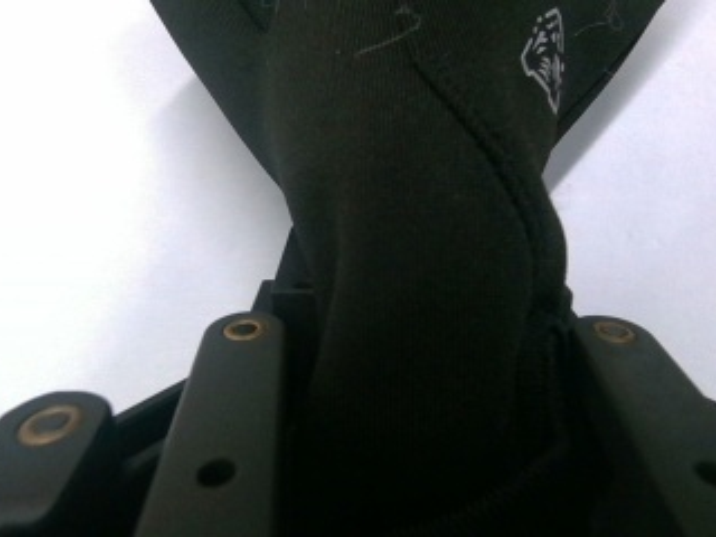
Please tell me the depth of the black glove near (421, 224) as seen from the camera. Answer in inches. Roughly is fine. 3 in.
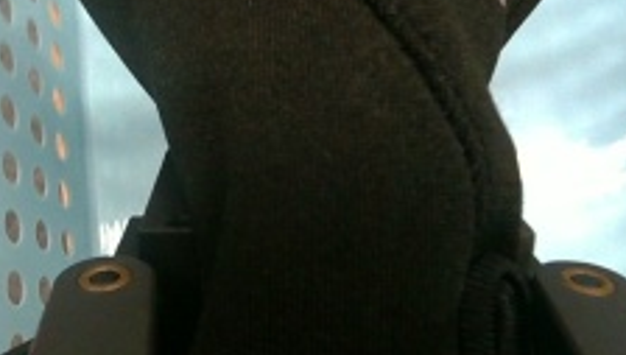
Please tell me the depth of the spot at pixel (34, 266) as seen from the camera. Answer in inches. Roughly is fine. 6 in.
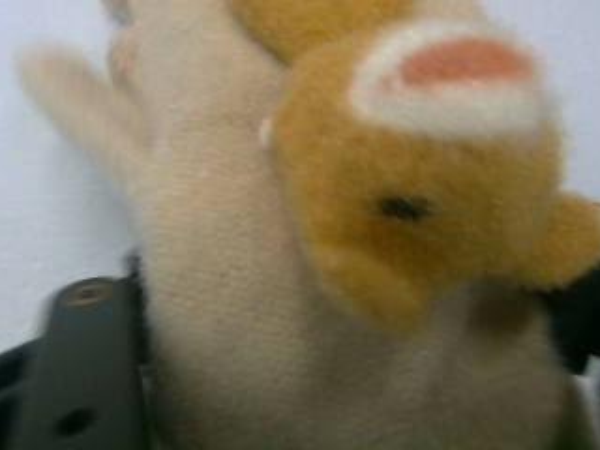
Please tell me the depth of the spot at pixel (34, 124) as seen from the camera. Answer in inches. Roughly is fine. 5 in.
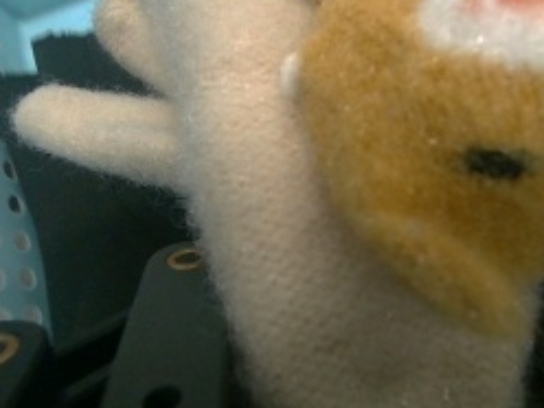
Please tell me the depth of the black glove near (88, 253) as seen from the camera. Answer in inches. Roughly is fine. 7 in.
